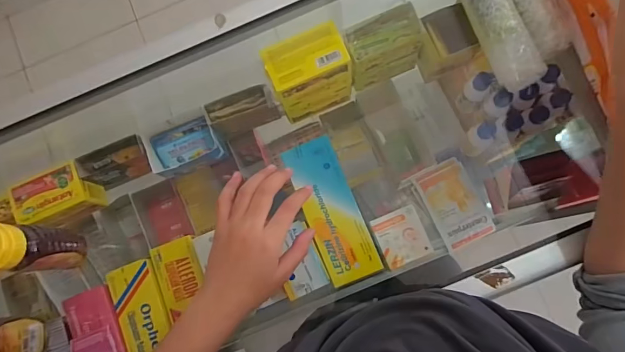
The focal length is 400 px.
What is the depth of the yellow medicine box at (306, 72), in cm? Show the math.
Opposite edges: (273, 89), (350, 56)
Actual size ≈ 12.1 cm
Size in pixels = √((350 − 273)² + (89 − 56)²) = 84 px
Distance = focal length × actual size / size in pixels = 400 × 12.1 / 84 = 57.6 cm
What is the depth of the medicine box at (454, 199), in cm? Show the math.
Opposite edges: (436, 165), (476, 240)
Actual size ≈ 12.9 cm
Size in pixels = √((476 − 436)² + (240 − 165)²) = 85 px
Distance = focal length × actual size / size in pixels = 400 × 12.9 / 85 = 60.7 cm
